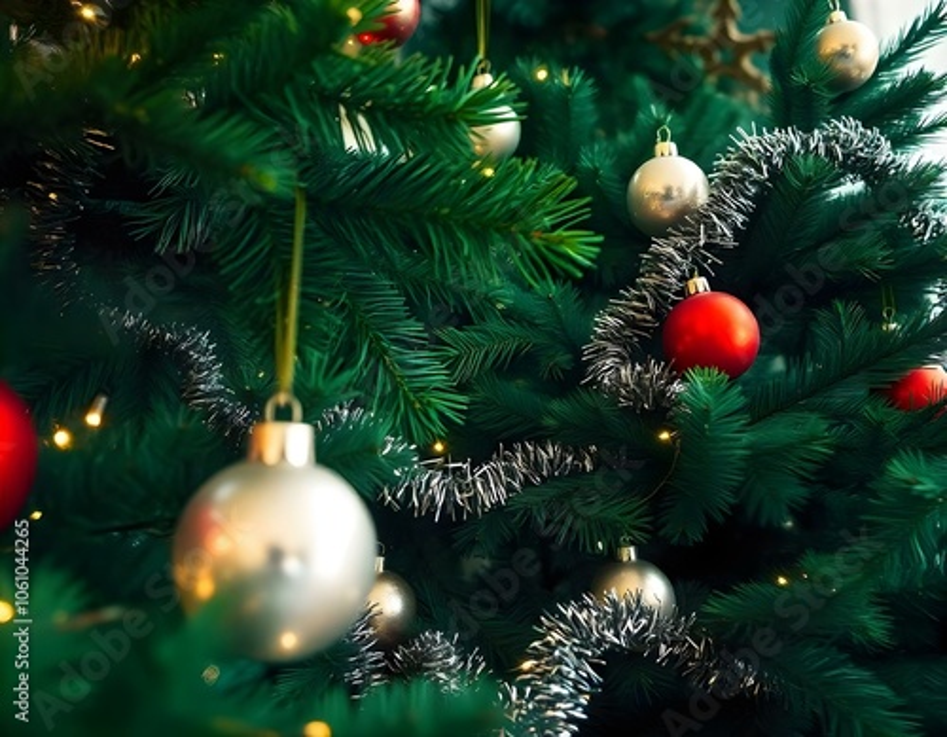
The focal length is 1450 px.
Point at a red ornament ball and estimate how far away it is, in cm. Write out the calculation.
Location: (713, 334)
Edge pixels: (665, 328), (758, 340)
Size in pixels = sqrt((758 - 665)**2 + (340 - 328)**2) = 94 px
Actual size ~ 5.1 cm
Depth = focal length * actual size / size in pixels = 1450 * 5.1 / 94 = 78.7 cm
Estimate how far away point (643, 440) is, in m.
0.77
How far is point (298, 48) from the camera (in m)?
0.55
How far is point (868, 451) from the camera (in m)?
0.76
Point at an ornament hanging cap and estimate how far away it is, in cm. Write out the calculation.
Location: (283, 436)
Edge pixels: (281, 393), (285, 463)
Size in pixels = sqrt((285 - 281)**2 + (463 - 393)**2) = 70 px
Actual size ~ 2.5 cm
Depth = focal length * actual size / size in pixels = 1450 * 2.5 / 70 = 51.8 cm
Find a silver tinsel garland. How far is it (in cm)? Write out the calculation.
Location: (485, 480)
Edge pixels: (383, 501), (597, 453)
Size in pixels = sqrt((597 - 383)**2 + (501 - 453)**2) = 219 px
Actual size ~ 11.9 cm
Depth = focal length * actual size / size in pixels = 1450 * 11.9 / 219 = 78.8 cm
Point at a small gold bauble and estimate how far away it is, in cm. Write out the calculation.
Location: (665, 190)
Edge pixels: (641, 230), (686, 160)
Size in pixels = sqrt((686 - 641)**2 + (230 - 160)**2) = 83 px
Actual size ~ 5.0 cm
Depth = focal length * actual size / size in pixels = 1450 * 5.0 / 83 = 87.3 cm
